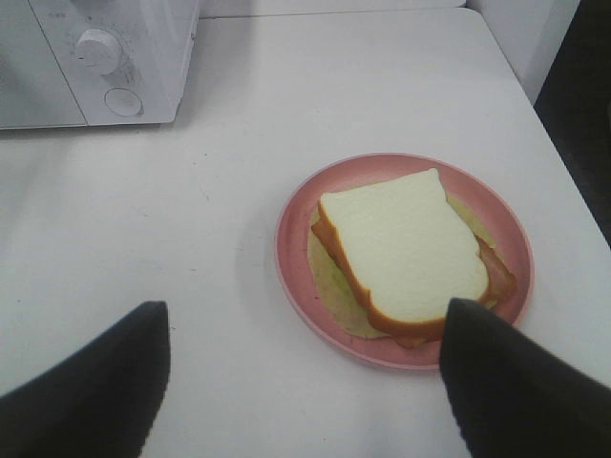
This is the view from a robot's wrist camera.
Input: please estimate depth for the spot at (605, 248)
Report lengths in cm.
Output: Measured from the camera, the spot at (605, 248) is 42.3 centimeters away.
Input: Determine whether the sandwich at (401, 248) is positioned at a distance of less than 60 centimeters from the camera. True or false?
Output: True
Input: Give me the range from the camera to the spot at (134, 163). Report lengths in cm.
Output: In this image, the depth of the spot at (134, 163) is roughly 50.1 centimeters.
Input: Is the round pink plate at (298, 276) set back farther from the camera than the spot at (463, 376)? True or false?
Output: True
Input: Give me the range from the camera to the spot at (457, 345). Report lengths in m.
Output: Looking through the camera, the spot at (457, 345) is about 0.111 meters away.
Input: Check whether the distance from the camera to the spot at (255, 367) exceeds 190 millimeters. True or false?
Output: True
